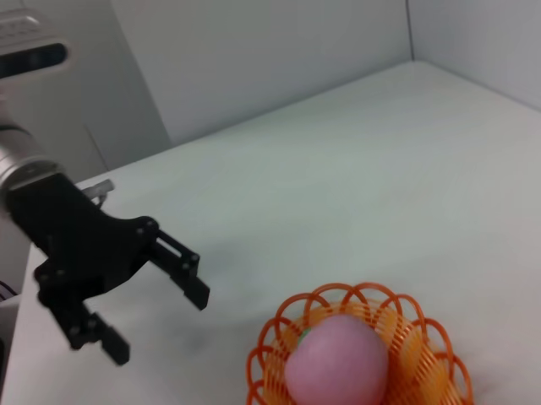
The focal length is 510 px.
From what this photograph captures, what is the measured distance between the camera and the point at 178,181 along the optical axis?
66.0cm

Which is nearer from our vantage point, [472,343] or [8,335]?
[472,343]

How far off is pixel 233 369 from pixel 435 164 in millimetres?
302

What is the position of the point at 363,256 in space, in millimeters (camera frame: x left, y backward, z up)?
(-77, -447, -47)

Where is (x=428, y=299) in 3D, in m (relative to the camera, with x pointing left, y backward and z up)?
(-0.115, -0.388, -0.072)

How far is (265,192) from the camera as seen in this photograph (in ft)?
1.907

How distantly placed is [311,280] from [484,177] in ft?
0.663

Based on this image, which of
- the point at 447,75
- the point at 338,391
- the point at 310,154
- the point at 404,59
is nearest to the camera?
the point at 338,391

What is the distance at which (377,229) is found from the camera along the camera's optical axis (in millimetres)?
473

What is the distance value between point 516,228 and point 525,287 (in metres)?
0.069

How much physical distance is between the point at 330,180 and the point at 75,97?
21.68 inches

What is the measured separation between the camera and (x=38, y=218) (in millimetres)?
348

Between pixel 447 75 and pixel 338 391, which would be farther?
pixel 447 75

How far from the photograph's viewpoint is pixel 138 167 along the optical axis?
0.731 metres

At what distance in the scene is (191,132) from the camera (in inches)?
30.45

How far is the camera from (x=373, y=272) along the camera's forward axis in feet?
1.400

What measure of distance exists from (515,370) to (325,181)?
0.291 m

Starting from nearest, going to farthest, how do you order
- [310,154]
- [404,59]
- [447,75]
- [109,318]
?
[109,318]
[310,154]
[447,75]
[404,59]

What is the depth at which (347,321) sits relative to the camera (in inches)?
12.19

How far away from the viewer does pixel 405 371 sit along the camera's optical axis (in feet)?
1.051

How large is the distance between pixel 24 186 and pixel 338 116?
1.429 feet

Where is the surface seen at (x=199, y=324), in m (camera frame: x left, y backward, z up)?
(0.064, -0.430, -0.101)

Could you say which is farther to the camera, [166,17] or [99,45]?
[99,45]
